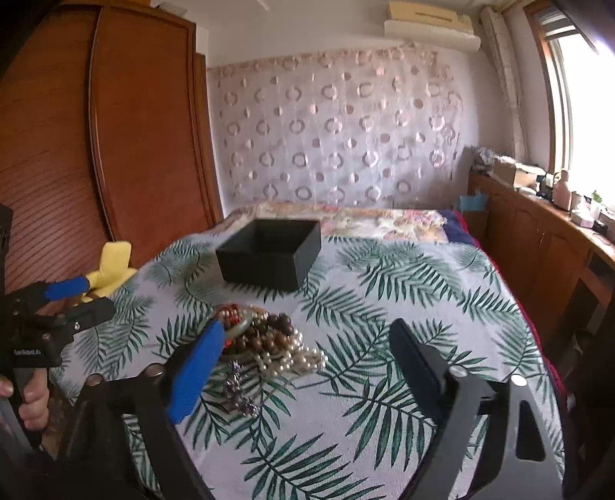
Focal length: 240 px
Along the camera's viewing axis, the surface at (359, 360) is 216 millimeters out.
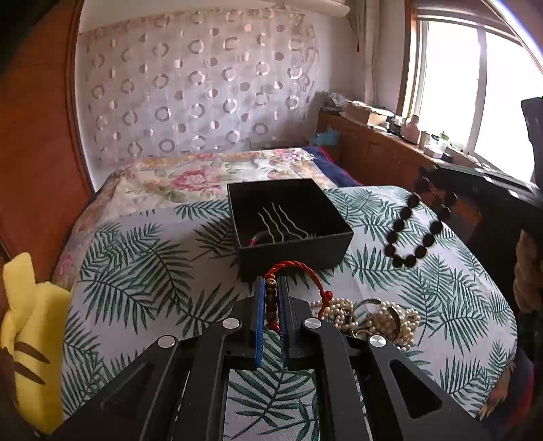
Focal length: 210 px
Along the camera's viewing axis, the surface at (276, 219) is 295 millimeters out.
